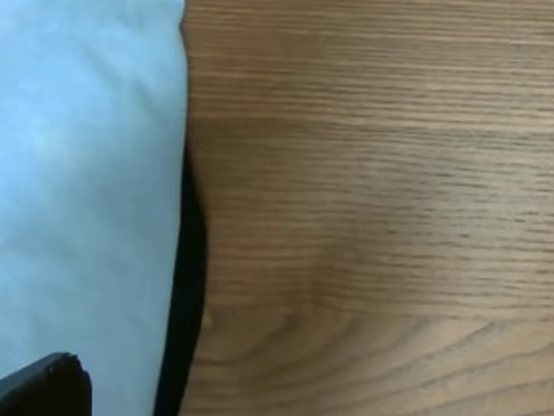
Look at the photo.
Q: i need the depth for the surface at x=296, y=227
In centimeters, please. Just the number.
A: 29.8
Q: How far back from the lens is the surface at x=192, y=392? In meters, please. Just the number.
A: 0.308
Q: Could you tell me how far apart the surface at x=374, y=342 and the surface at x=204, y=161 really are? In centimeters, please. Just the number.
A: 11.7
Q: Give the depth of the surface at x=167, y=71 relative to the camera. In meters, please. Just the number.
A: 0.288
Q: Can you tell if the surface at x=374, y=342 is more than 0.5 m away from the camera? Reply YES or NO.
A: NO
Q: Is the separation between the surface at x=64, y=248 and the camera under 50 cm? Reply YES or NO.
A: YES
